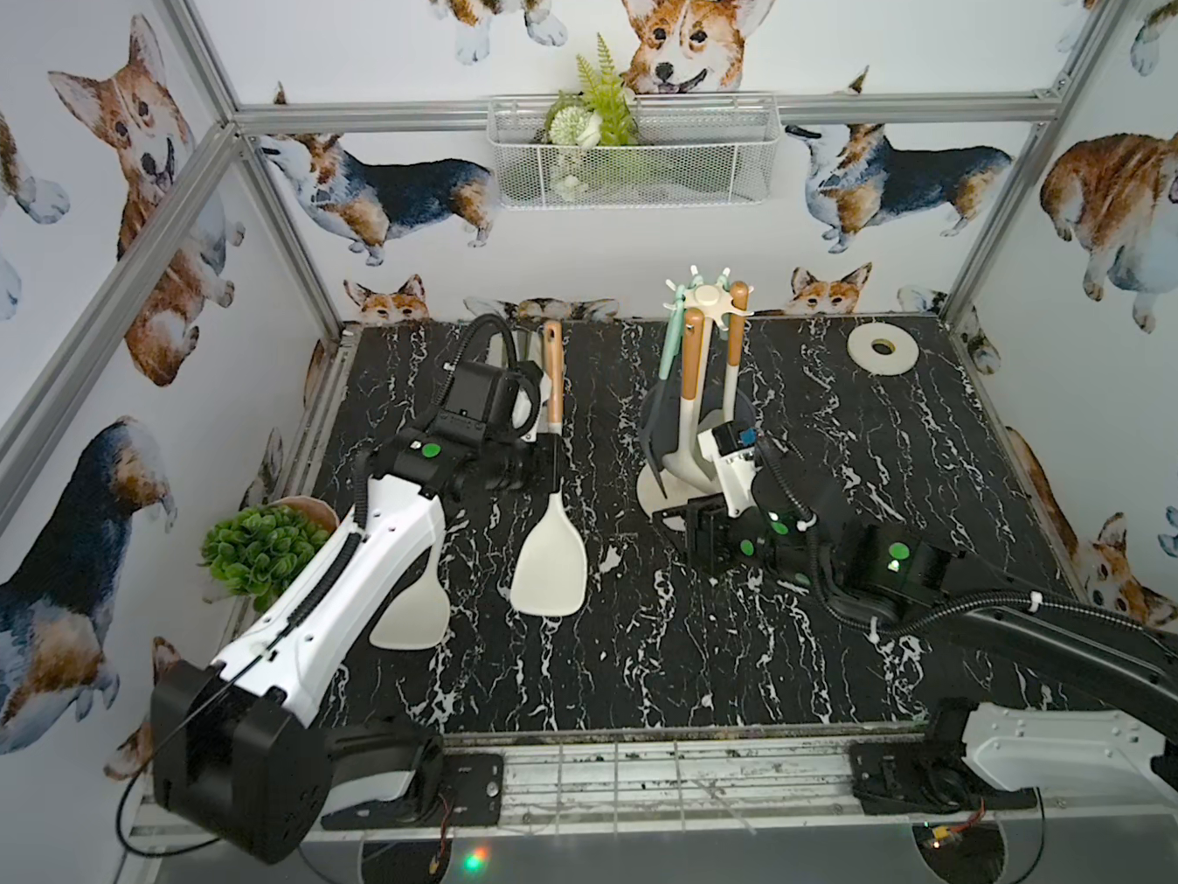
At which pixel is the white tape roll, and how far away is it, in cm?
(904, 357), 118.0 cm
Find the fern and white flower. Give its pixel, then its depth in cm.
(600, 114), 83.1 cm
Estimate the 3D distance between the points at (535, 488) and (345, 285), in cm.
70.3
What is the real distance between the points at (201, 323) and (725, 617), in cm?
80.3
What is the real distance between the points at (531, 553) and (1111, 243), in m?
0.876
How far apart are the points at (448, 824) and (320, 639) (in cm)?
43.4
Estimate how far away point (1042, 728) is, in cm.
58.5
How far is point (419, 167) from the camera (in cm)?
101.2
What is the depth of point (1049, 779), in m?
0.575
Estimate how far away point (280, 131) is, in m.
0.972
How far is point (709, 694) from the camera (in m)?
0.821
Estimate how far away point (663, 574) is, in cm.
92.6
